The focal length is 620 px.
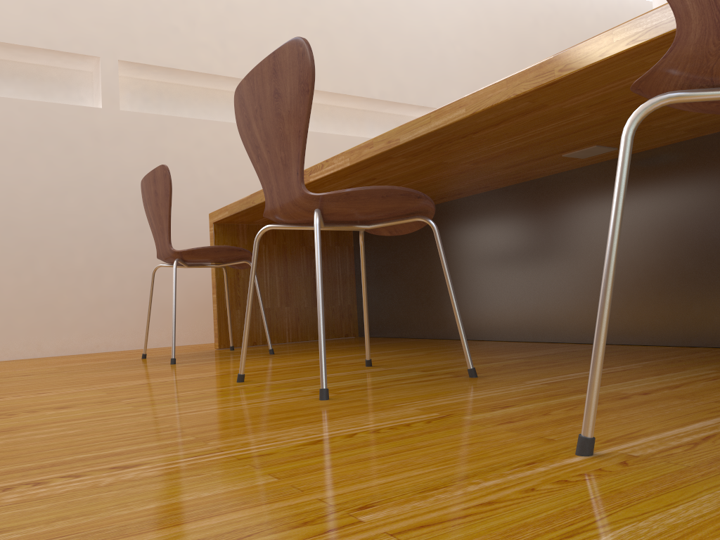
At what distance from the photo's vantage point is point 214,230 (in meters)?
2.76

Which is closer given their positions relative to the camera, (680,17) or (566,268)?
(680,17)

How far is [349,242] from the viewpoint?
3.13 metres

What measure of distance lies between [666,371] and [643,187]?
2.42 feet

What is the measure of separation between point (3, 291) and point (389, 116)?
8.63 ft

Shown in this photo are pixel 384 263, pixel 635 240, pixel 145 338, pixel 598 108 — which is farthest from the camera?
pixel 384 263

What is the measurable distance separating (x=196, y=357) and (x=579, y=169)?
59.2 inches

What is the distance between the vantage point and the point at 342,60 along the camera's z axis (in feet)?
12.8

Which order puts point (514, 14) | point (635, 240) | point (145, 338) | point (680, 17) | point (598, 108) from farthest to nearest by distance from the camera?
point (514, 14) > point (145, 338) > point (635, 240) > point (598, 108) > point (680, 17)

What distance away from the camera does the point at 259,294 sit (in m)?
2.31

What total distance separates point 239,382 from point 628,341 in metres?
1.15

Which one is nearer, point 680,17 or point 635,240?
point 680,17

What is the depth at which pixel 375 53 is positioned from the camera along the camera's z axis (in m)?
4.03

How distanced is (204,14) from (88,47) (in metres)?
0.67

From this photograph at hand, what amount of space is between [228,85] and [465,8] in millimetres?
1930

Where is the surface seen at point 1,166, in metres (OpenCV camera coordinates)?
(-1.64, -0.47, 2.85)

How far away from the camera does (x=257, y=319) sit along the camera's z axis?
2.84m

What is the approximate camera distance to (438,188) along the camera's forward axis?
222 cm

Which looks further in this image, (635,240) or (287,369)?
(635,240)

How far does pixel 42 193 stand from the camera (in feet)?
9.62

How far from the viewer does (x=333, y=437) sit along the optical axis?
0.80 metres

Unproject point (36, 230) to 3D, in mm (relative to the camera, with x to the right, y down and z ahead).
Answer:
(-1506, -185, 2907)

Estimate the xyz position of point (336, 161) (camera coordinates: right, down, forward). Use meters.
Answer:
(-0.07, -0.32, 1.83)
